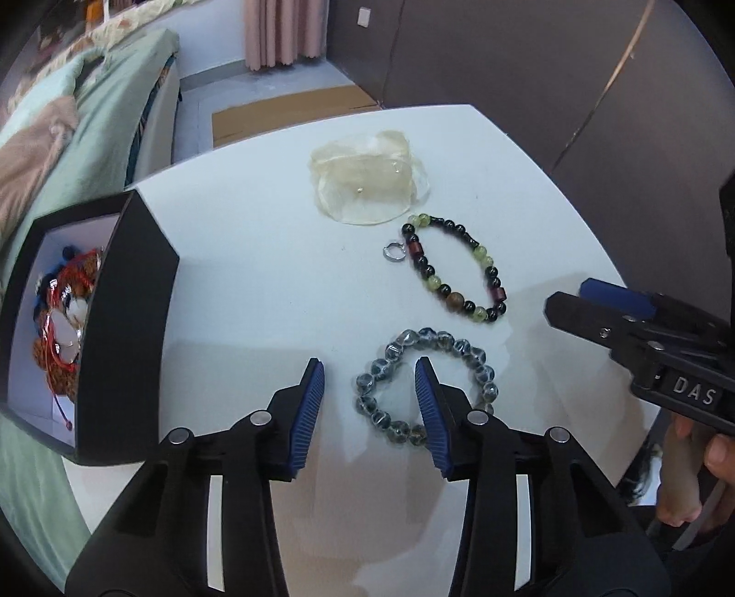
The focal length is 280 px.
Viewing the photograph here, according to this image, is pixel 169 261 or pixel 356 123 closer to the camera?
pixel 169 261

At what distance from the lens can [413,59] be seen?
69.9 cm

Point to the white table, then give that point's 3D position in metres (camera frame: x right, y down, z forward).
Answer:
[257, 285], at (-0.058, -0.005, 0.142)

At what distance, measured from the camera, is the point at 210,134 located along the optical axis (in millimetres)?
841

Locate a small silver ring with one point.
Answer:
(393, 253)

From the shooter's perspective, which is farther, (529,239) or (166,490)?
(529,239)

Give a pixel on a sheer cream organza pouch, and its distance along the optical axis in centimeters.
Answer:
(368, 184), 16.5 centimeters

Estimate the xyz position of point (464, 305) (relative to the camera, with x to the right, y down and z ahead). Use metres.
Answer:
(0.053, 0.006, 0.147)

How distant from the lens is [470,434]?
7.2 cm

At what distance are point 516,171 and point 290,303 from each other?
219mm

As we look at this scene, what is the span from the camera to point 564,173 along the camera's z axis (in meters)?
0.47

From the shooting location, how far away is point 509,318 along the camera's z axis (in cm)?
15.2

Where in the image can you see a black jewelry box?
(87, 322)

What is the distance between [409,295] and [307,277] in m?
0.06

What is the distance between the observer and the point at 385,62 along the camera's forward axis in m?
0.83

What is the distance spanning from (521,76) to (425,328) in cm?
68.2

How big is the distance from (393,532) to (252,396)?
0.09m

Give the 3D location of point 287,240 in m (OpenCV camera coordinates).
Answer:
(-0.046, -0.031, 0.155)

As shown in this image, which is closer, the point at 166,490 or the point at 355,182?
the point at 166,490

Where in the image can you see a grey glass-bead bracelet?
(382,369)

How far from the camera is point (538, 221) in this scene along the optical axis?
0.620 feet

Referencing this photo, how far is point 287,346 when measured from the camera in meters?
0.13
